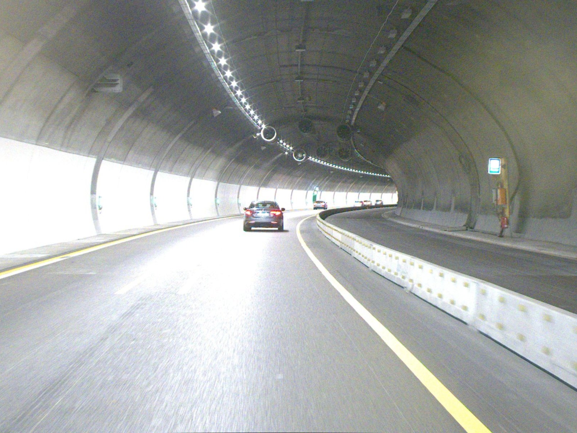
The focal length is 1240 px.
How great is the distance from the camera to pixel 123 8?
3190 centimetres

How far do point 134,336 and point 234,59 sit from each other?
39114mm

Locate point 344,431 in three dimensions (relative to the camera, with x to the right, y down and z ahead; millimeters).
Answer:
(368, 1399, 8132)

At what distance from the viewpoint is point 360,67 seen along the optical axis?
60.5m

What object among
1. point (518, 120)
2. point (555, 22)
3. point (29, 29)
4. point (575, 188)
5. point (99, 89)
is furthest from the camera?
point (518, 120)

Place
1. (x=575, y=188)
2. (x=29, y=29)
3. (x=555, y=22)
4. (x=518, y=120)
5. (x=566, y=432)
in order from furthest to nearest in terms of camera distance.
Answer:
(x=518, y=120), (x=575, y=188), (x=555, y=22), (x=29, y=29), (x=566, y=432)

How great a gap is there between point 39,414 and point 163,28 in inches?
1185

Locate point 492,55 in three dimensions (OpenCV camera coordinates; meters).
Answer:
(6.79, -5.35, 41.35)

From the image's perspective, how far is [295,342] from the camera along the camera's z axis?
42.9ft

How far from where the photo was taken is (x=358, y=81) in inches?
2650

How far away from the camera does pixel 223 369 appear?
428 inches

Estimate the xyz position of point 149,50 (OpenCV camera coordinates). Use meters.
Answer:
(-4.48, -5.31, 39.82)

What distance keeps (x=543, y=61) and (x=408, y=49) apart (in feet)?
40.6

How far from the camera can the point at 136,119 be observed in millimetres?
49814

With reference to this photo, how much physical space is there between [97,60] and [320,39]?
18.8 meters

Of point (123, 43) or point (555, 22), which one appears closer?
point (555, 22)

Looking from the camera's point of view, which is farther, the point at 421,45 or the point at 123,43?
the point at 421,45

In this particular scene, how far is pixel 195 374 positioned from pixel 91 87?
27572 millimetres

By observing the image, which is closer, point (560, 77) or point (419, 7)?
point (560, 77)

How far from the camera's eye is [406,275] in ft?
70.6

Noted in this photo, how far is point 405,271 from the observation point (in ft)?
72.0

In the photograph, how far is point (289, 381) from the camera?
10.3 meters

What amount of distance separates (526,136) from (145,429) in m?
40.3
